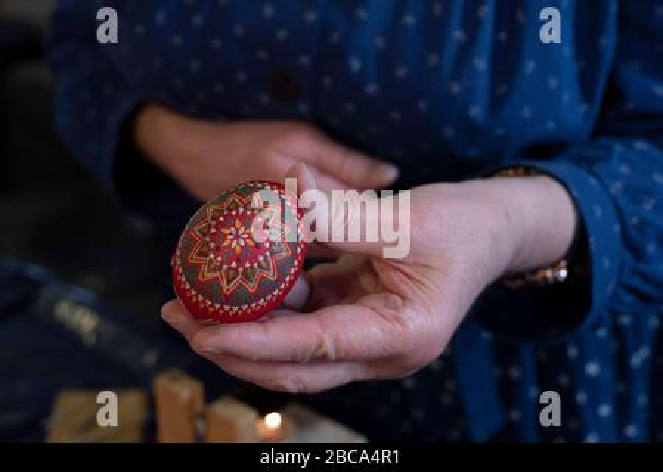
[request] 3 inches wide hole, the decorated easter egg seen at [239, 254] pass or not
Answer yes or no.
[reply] yes
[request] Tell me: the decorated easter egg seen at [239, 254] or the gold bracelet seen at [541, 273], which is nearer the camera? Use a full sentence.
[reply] Depth-wise, of the decorated easter egg seen at [239, 254] and the gold bracelet seen at [541, 273], the nearer is the decorated easter egg.
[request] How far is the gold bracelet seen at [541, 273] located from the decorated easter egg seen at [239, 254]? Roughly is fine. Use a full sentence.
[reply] From the gold bracelet seen at [541, 273] to the decorated easter egg seen at [239, 254] it is 6 inches.
